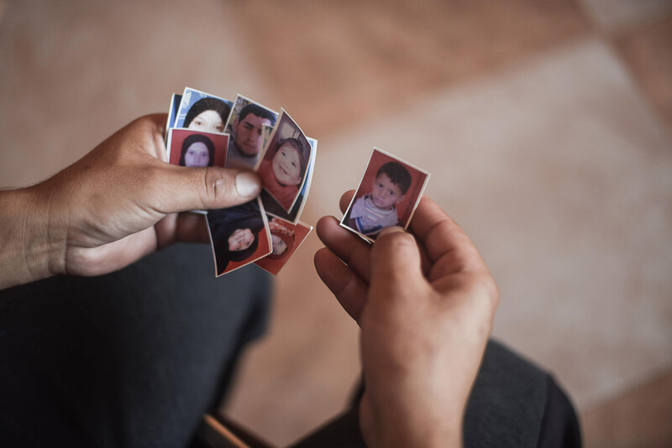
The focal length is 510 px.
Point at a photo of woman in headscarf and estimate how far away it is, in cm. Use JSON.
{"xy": [238, 235], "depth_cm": 26.5}
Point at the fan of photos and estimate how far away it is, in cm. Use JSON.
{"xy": [256, 153], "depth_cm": 26.3}
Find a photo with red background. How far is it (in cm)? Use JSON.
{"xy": [407, 196], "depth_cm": 24.4}
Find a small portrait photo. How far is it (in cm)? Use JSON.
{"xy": [286, 162], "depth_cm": 25.2}
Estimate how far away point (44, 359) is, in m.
0.258
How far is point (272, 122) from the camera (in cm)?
25.5
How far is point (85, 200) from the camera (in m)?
0.237
